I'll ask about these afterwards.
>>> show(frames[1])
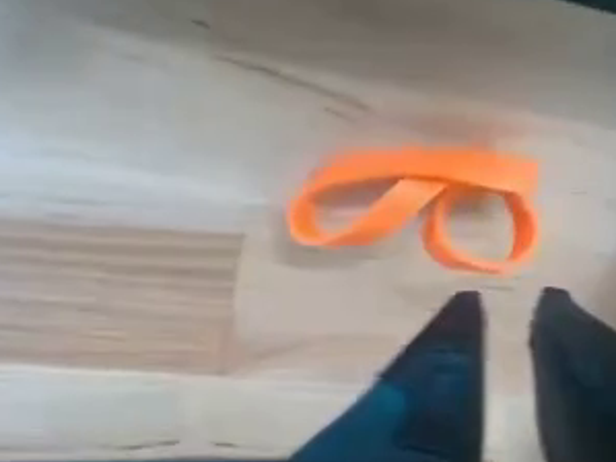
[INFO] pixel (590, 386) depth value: 68 mm
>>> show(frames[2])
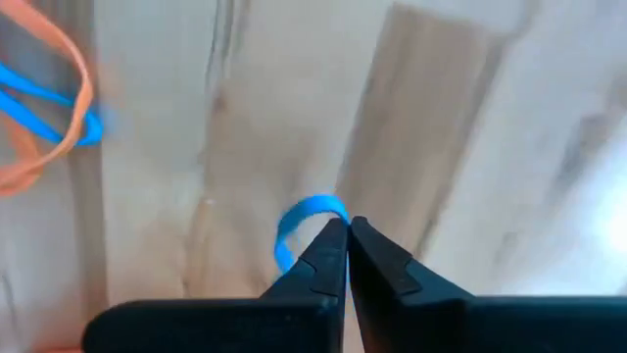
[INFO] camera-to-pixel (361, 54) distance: 100 mm
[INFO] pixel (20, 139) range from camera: 114 mm
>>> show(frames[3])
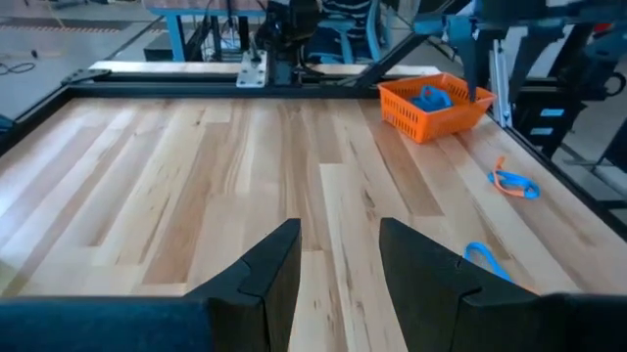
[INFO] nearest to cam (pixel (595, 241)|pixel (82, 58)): Pixel (595, 241)
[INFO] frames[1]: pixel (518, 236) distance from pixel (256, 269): 55 mm
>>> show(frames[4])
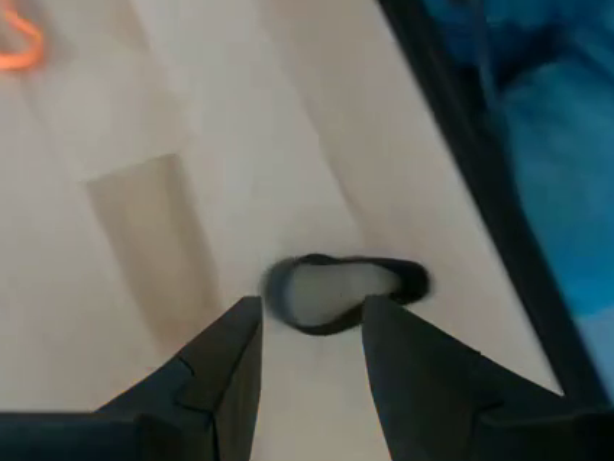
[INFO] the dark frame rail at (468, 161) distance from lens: 194 mm
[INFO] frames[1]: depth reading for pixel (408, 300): 147 mm
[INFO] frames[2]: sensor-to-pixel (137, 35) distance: 99 mm
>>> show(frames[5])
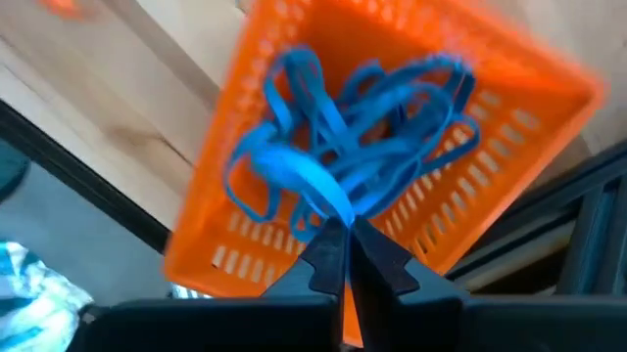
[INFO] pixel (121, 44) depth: 151 mm
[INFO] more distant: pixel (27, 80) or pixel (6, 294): Pixel (6, 294)
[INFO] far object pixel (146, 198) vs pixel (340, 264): Pixel (146, 198)
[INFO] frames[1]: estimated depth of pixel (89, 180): 129 mm
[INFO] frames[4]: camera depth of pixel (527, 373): 188 mm
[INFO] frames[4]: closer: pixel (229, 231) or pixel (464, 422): Pixel (464, 422)
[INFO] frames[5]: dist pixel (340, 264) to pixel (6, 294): 1796 mm
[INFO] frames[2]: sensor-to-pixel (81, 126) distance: 107 mm
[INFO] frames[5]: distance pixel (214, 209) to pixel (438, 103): 118 mm
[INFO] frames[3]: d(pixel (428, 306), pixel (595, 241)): 376 mm
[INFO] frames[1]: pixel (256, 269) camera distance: 141 mm
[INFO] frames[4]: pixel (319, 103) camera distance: 177 mm
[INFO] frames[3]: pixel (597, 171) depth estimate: 1891 mm
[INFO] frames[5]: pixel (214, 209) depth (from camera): 160 mm
